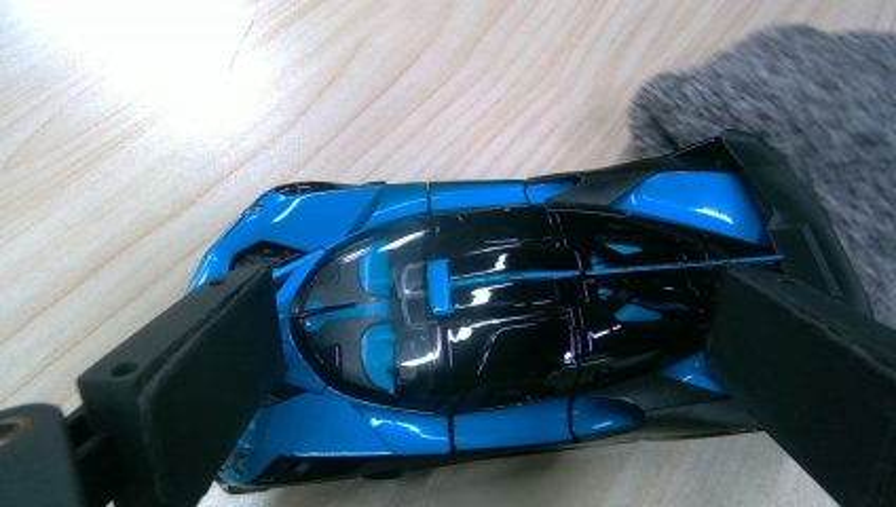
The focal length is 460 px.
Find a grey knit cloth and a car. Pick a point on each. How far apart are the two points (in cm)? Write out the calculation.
Grey knit cloth: at (837, 134), depth ≈ 13.1 cm
Car: at (495, 305), depth ≈ 8.7 cm
Gap across the image ≈ 11.2 cm
Depth gap = 13.1 − 8.7 = 4.4 cm
Total distance = √(gap across the image² + depth gap²) = √(11.2² + 4.4²) = 12.0 cm
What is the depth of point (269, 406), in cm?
8.2
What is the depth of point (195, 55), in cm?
16.1
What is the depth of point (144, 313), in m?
0.119
